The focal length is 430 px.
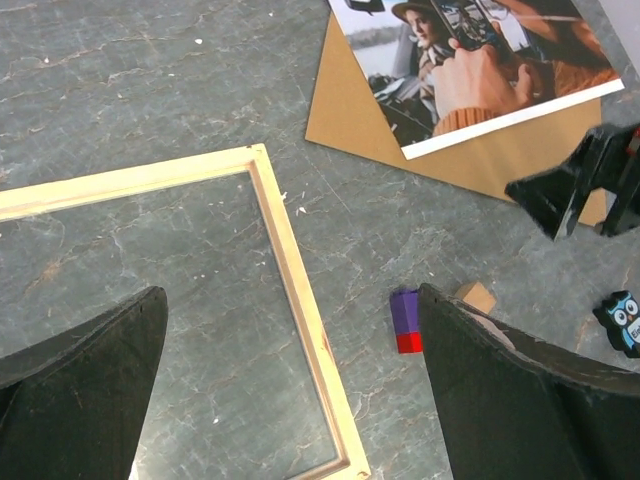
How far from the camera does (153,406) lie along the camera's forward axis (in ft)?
1.209

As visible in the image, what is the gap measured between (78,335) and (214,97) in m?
0.412

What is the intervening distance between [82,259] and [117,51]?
22.7cm

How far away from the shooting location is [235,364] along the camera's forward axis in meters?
0.398

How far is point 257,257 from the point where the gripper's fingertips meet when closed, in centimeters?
28.6

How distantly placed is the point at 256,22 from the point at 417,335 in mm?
396

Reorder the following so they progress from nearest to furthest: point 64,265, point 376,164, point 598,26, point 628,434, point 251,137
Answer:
point 628,434
point 64,265
point 251,137
point 376,164
point 598,26

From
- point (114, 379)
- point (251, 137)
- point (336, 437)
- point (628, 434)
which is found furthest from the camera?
point (251, 137)

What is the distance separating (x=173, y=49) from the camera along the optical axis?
465 mm

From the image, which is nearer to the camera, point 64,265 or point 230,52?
point 64,265

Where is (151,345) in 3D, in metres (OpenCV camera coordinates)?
(-0.052, 0.032, 0.129)

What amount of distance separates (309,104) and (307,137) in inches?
1.76

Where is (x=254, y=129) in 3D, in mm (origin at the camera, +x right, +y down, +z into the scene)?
(-72, -120, 467)

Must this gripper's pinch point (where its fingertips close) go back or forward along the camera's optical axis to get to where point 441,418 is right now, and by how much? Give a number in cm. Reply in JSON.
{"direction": "back", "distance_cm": 2.2}

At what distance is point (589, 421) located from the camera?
0.064 m

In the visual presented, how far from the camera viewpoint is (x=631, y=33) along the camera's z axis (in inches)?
27.56

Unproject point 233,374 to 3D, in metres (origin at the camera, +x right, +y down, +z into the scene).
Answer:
(-0.080, 0.124, 0.395)

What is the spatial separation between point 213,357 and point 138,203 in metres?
0.164

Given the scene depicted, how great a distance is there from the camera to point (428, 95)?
0.547 meters

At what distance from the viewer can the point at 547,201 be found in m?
0.383

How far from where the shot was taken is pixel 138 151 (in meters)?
0.424

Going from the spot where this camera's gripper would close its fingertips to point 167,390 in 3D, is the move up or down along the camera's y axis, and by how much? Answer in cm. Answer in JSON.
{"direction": "down", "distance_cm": 11.4}

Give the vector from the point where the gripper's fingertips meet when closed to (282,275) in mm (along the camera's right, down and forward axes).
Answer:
(-27, 16, 281)

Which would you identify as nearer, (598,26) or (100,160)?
(100,160)

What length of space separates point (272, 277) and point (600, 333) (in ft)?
1.308

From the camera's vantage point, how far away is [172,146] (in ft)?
1.429

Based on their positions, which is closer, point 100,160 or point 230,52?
point 100,160
